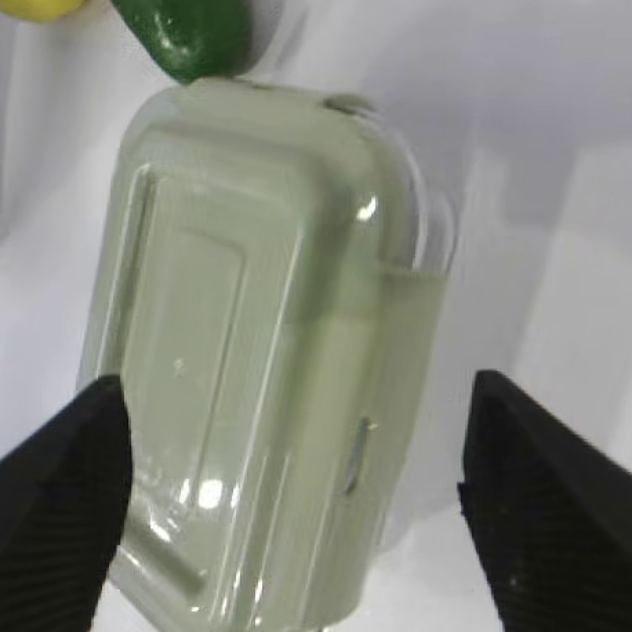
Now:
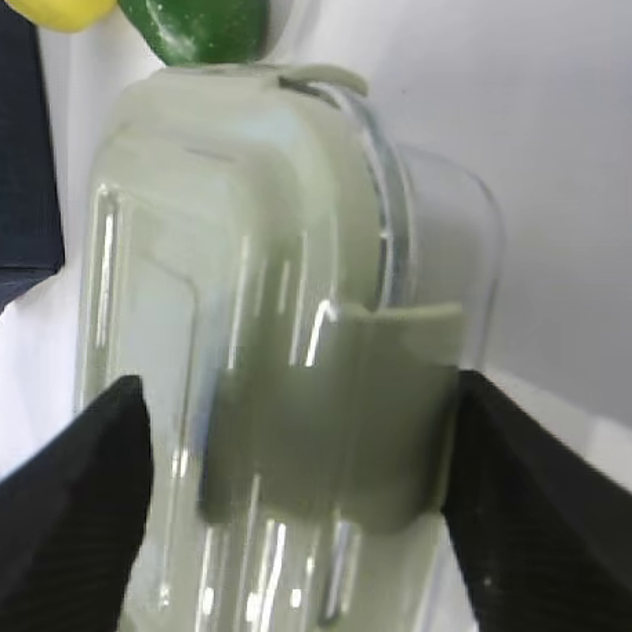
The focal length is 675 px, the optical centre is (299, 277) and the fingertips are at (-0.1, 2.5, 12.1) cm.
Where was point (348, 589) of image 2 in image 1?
[363, 465]
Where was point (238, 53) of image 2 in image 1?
[230, 66]
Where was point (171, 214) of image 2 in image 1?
[220, 195]
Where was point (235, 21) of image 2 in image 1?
[235, 39]
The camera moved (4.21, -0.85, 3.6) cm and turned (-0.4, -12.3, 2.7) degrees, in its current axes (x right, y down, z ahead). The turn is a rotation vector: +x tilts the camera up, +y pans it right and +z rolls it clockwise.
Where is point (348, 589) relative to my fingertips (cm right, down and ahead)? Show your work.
Same point in image 1: (363, 465)
Lens distortion: small
With the camera's turn undone = (363, 465) rotated by (0.4, 12.3, -2.7) degrees = (524, 462)
Disparity in x = 524 − 348 = 176 px
Pixels from centre = 524 − 299 = 225 px
Depth = (focal length × move right − pixels from centre × move ahead) / disparity = (675 × 4.21 − 225 × 3.6) / 176 = (2841.75 − 810) / 176 = 2031.75 / 176 = 11.5 cm
Right of the camera = (x − centre x) × depth / focal length = (348 − 299) × 11.5 / 675 = 0.8 cm
Down from the camera = (y − centre y) × depth / focal length = (589 − 277) × 11.5 / 675 = 5.3 cm
Offset = (right, down, depth) − fingertips = (0.8, 5.3, 11.5) − (-0.1, 2.5, 12.1) = (0.9, 2.8, -0.6) cm
Would the fingertips close on that exact spot? no
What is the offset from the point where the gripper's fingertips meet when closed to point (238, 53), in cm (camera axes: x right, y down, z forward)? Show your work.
Same point in image 1: (230, 66)
Lens distortion: small
With the camera's turn undone = (230, 66) rotated by (0.4, 12.3, -2.7) degrees = (365, 61)
Disparity in x = 365 − 238 = 127 px
Pixels from centre = 365 − 299 = 66 px
Depth = (focal length × move right − pixels from centre × move ahead) / disparity = (675 × 4.21 − 66 × 3.6) / 127 = (2841.75 − 237.6) / 127 = 2604.15 / 127 = 20.5 cm
Right of the camera = (x − centre x) × depth / focal length = (238 − 299) × 20.5 / 675 = -1.9 cm
Down from the camera = (y − centre y) × depth / focal length = (53 − 277) × 20.5 / 675 = -6.8 cm
Offset = (right, down, depth) − fingertips = (-1.9, -6.8, 20.5) − (-0.1, 2.5, 12.1) = (-1.8, -9.3, 8.4) cm
Would the fingertips close on that exact spot? no
